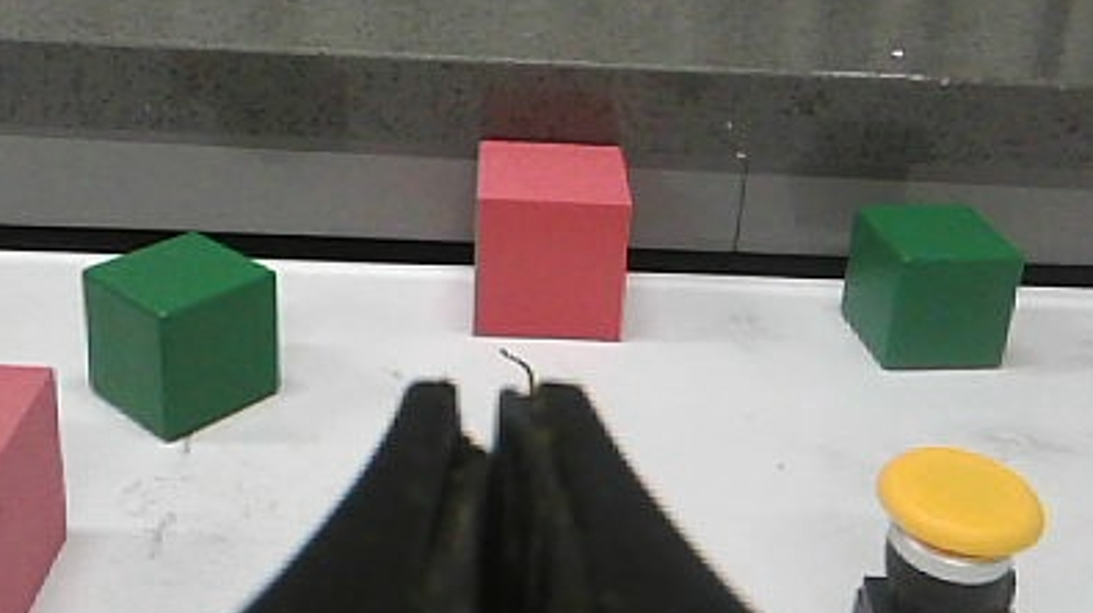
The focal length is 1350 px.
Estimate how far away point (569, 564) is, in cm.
8.8
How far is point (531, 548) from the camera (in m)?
0.100
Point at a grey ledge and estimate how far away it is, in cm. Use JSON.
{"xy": [51, 12], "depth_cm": 59.1}
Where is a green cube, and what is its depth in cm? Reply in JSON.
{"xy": [180, 313], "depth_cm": 44.6}
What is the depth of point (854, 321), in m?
0.552
